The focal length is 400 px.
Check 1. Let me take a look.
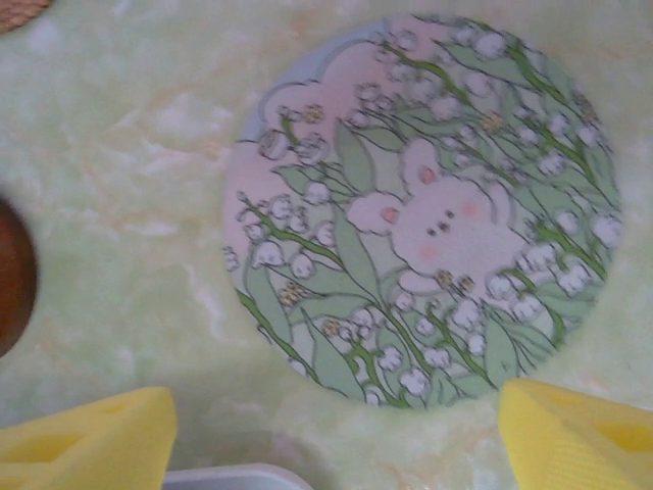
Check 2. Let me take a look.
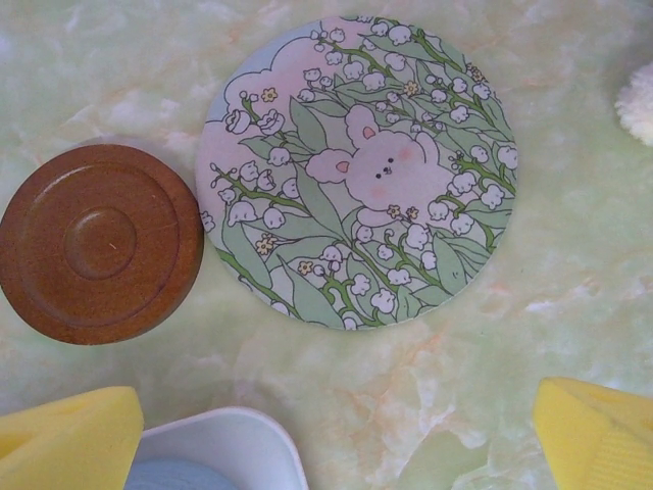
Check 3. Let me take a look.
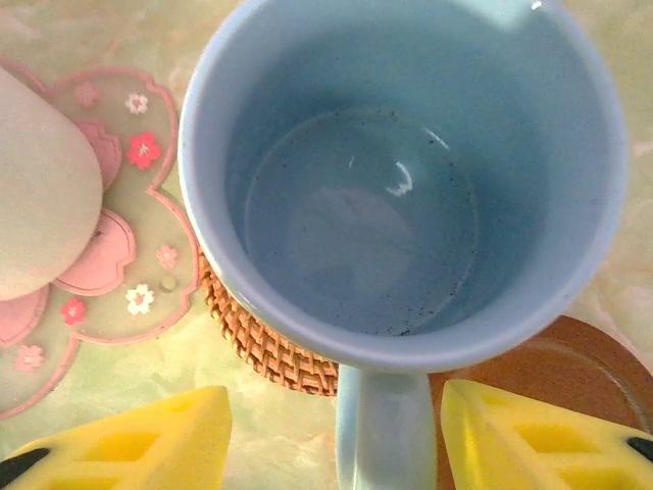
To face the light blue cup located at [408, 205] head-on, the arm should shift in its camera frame up.
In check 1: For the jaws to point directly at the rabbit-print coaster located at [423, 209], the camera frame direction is up.
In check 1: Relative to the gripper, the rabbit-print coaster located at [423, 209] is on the right.
